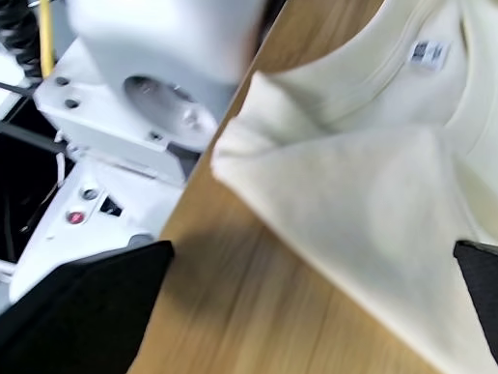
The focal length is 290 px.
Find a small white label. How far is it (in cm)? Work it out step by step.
Position in the image: (428, 55)
Edge pixels: (412, 48), (445, 58)
Size in pixels = sqrt((445 - 412)^2 + (58 - 48)^2) = 34 px
Actual size ≈ 1.8 cm
Distance from the camera = focal length * actual size / size in pixels = 290 * 1.8 / 34 = 15.4 cm
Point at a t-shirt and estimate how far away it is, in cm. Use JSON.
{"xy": [398, 138], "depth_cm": 13.0}
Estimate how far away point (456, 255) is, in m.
0.104
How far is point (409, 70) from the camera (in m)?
0.145
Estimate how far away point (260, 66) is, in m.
0.125
